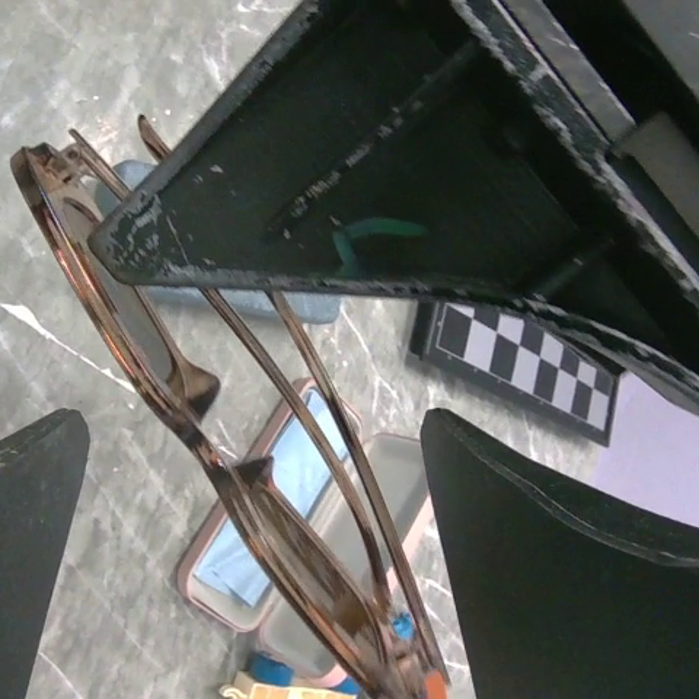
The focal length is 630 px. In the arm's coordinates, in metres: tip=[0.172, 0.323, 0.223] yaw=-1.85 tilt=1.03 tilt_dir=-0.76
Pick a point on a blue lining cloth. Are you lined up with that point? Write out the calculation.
Blue lining cloth: pixel (227, 571)
Going straight down, the gripper lands at: (5, 381)
Error right in the image ≈ 0.133 m
Error up in the image ≈ -0.125 m
Image right, in the arm's axes = (cos(yaw), sin(yaw)) = (cos(-1.85), sin(-1.85)) = (-0.276, -0.961)
Image up, in the arm's axes = (-sin(yaw), cos(yaw)) = (0.961, -0.276)
Move = error right × image right + error up × image up = 0.133 × (-0.276, -0.961) + (-0.125) × (0.961, -0.276) = (-0.157, -0.093) m
Target = tip + move = (0.172, 0.323) + (-0.157, -0.093) = (0.015, 0.230) m
Length of the move = √((-0.157)² + (-0.093)²) = 0.182 m
Lined up (within 0.02 m)? 0.182 ≥ 0.02, so no
